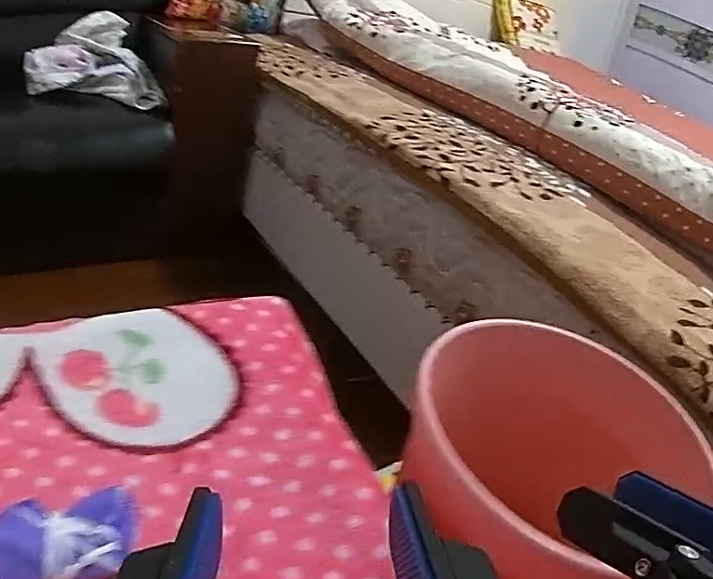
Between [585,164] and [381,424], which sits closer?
[585,164]

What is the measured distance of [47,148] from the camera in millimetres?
1024

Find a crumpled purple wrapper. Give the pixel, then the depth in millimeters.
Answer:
(29,551), 182 millimeters

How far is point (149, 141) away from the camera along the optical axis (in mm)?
1135

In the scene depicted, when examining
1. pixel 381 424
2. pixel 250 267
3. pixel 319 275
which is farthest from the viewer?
pixel 250 267

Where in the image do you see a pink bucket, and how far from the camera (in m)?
(559, 449), 0.434 m

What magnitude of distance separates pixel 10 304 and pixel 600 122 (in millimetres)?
1193

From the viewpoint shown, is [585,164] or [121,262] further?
[121,262]

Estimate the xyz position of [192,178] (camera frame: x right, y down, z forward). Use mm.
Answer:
(-366, -257, 1246)

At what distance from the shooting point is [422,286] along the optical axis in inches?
34.64

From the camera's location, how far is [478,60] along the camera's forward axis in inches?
43.69

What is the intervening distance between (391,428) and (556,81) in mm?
1180

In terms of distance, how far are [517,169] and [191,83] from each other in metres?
0.69

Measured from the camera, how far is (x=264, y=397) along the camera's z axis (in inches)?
12.67

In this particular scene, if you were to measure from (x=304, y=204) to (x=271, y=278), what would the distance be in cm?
28.6

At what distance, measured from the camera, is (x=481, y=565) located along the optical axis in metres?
0.09

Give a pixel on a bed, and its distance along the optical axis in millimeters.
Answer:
(629,225), 769 millimeters

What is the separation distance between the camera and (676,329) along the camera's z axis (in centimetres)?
55.9

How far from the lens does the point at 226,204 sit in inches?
52.52

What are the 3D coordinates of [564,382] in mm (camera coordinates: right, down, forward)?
(163, 69, 423)

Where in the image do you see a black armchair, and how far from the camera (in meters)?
(43, 114), 1.046 meters
